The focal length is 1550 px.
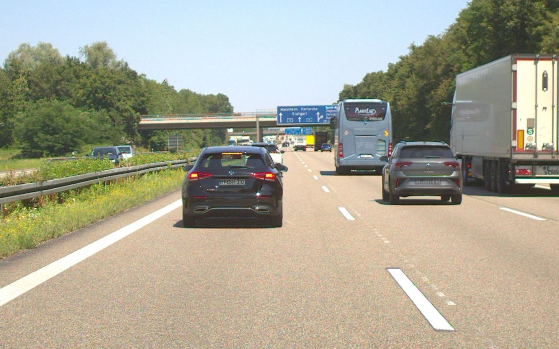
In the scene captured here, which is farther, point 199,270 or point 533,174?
point 533,174

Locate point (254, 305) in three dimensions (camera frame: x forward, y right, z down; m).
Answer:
(14.67, -0.24, 1.23)

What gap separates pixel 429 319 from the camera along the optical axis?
13602mm

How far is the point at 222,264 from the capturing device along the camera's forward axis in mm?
19598

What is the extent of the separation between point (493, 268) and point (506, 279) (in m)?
1.55

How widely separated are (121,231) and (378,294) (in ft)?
38.7

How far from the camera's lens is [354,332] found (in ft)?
41.3

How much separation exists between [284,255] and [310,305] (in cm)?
641

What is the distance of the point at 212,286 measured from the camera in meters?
16.7

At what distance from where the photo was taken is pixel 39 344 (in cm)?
1178

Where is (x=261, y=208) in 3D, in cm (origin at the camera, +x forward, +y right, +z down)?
(2526, -29, 56)

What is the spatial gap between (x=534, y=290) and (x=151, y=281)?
419cm

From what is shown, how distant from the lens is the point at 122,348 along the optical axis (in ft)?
38.5

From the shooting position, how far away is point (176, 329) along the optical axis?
41.8 ft

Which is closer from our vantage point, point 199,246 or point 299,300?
point 299,300

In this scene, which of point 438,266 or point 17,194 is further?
point 17,194

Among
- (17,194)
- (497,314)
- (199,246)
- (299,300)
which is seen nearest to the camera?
(497,314)

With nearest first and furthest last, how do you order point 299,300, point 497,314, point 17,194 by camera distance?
point 497,314
point 299,300
point 17,194

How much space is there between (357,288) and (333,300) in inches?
56.8

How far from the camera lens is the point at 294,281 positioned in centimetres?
1730

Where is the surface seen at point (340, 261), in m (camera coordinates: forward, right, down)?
(20.06, 0.78, 1.12)

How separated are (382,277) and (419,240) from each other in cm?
695

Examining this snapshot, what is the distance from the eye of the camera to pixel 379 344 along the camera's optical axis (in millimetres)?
11901
